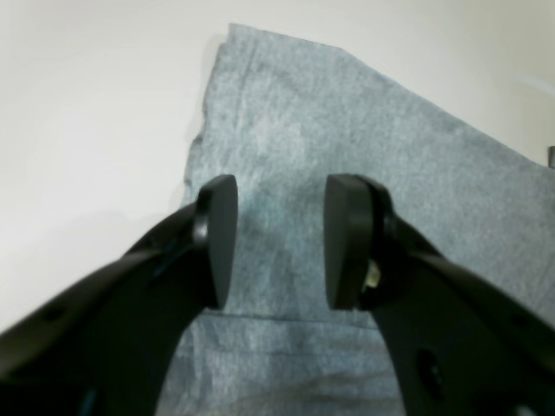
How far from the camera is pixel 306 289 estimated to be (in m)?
0.216

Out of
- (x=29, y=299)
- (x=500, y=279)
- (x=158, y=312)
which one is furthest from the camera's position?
(x=500, y=279)

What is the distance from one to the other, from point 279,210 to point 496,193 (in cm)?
22.2

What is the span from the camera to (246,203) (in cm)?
21.3

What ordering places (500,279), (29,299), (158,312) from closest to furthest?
(158,312) < (29,299) < (500,279)

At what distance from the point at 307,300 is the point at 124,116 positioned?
168mm

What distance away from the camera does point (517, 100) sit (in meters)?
0.325

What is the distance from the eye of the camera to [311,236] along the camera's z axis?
0.734 ft

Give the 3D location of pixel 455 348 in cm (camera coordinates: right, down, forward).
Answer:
(3.6, 2.9, 6.2)

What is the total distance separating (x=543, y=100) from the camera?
0.340 metres

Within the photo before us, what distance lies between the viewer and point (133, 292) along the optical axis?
0.069 meters

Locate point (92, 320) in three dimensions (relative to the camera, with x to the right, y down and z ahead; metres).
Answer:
(-0.033, 0.020, 0.058)

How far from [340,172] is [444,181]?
0.106 m

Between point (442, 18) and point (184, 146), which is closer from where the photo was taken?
point (184, 146)

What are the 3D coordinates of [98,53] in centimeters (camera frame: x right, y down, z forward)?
(-11.1, -9.6, 20.1)

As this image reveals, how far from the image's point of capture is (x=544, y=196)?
0.312m

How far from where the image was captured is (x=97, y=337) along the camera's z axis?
5.9 centimetres

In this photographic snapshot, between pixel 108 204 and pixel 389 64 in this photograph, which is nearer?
pixel 108 204

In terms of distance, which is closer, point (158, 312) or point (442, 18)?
point (158, 312)

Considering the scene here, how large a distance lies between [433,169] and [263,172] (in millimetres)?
156

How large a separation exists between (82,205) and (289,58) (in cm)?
17.3

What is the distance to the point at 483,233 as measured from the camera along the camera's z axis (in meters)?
0.277

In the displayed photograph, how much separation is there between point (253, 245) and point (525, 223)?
0.274 metres
